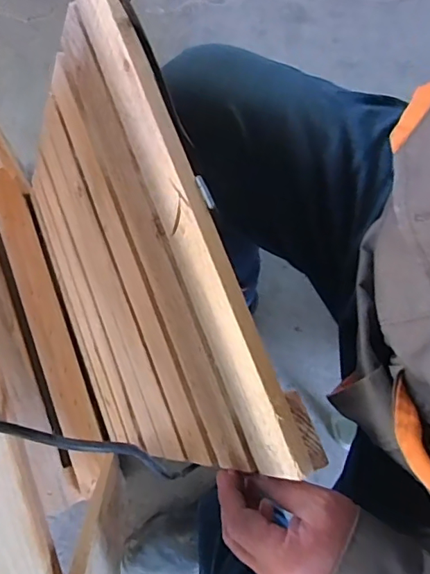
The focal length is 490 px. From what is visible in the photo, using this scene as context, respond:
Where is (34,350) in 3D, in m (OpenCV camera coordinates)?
(-0.333, 0.112, 0.858)

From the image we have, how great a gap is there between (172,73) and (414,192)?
12.32 inches

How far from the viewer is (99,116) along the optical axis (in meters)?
0.49

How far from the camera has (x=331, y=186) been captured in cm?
50.1

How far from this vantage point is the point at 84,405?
840 millimetres

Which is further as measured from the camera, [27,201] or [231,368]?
[27,201]

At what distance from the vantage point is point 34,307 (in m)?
0.85

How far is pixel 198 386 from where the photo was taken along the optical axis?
18.51 inches

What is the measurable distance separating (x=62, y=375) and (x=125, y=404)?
0.668 feet

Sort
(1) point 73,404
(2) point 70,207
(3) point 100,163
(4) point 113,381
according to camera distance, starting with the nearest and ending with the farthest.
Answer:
(3) point 100,163
(2) point 70,207
(4) point 113,381
(1) point 73,404

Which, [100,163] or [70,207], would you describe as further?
[70,207]

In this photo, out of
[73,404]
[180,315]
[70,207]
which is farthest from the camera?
[73,404]

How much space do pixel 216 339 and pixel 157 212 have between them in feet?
0.42

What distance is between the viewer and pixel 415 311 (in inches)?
11.86

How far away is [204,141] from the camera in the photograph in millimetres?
502

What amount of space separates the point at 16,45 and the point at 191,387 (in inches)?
33.20

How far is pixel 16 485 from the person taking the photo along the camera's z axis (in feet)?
1.04

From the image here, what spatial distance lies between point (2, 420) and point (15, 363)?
0.58m

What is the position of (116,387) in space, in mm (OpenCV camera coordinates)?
(-153, 147, 724)

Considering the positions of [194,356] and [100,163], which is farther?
[100,163]

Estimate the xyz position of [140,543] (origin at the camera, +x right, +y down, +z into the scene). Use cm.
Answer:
(-13.4, 43.3, 84.5)

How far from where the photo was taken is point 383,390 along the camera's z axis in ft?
1.35

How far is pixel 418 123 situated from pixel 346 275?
0.29 metres
